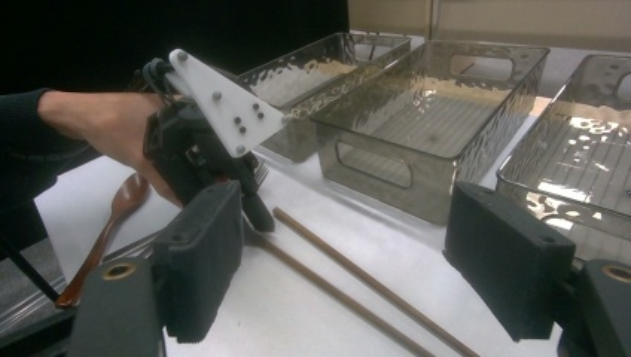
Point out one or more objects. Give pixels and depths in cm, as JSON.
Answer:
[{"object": "wooden spoon", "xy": [112, 223], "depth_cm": 36.1}]

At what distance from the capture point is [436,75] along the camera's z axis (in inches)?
18.79

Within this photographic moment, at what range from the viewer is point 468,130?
401 mm

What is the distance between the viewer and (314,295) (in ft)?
0.847

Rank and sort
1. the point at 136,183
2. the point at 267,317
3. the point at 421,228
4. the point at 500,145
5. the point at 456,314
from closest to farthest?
the point at 456,314 → the point at 267,317 → the point at 421,228 → the point at 500,145 → the point at 136,183

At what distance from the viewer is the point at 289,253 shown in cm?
29.6

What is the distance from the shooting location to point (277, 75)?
0.514 m

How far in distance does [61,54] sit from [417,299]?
2.215 ft

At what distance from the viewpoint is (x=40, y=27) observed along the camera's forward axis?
52.7cm

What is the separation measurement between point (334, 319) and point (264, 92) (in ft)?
1.220

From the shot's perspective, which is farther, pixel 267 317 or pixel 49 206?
pixel 49 206

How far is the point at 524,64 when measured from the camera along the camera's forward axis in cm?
39.7

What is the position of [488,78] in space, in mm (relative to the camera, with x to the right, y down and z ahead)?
(234, -135, 432)

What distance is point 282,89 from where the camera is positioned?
20.92 inches

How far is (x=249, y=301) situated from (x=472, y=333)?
0.167 meters

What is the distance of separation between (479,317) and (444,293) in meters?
0.027

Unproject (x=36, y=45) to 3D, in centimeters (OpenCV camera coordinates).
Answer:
(-45.9, -22.0, 53.1)

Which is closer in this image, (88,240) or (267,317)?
(267,317)
